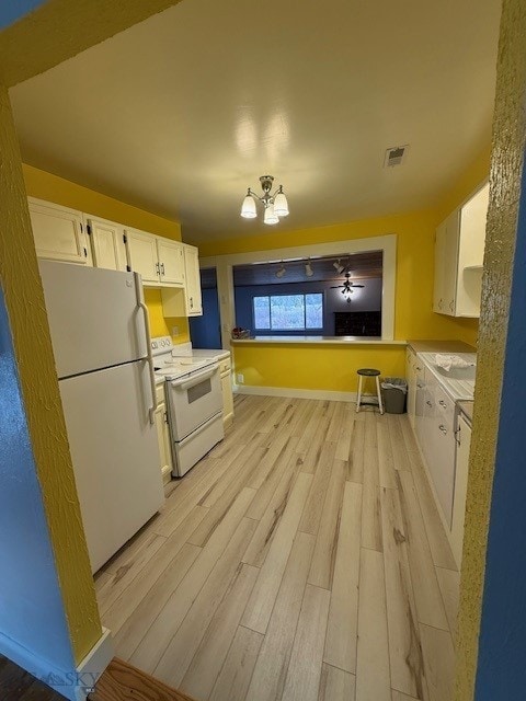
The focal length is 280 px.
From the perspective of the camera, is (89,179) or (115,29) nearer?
(115,29)

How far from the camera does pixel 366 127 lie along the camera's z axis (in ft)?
5.57

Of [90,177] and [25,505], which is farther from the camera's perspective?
[90,177]

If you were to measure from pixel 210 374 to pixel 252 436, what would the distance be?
34.8 inches

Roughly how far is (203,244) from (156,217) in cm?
150

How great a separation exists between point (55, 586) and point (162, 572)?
73 cm

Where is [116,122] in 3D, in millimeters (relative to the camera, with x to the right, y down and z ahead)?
(-791, -1235, 1535)

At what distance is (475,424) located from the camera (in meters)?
0.59

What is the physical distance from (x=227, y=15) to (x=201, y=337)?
649 centimetres

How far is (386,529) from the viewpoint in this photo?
178 centimetres

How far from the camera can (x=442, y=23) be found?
3.54ft

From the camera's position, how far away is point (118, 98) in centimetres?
137

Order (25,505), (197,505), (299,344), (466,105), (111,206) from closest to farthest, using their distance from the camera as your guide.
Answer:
1. (25,505)
2. (466,105)
3. (197,505)
4. (111,206)
5. (299,344)

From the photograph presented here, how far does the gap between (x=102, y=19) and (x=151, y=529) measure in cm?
232

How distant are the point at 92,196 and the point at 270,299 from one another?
251 inches

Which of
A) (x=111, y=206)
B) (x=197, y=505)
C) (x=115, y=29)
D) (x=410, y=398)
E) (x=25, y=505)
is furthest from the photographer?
(x=410, y=398)

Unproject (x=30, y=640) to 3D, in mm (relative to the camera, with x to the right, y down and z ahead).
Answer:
(-917, 1142, 1119)

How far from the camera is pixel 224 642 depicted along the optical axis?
1.20m

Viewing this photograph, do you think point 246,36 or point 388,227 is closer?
point 246,36

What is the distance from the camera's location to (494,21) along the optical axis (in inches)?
41.9

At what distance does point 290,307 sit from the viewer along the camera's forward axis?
855cm

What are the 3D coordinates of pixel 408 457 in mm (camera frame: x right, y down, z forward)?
(1306, 961, 2555)

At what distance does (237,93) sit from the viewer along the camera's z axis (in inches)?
54.2
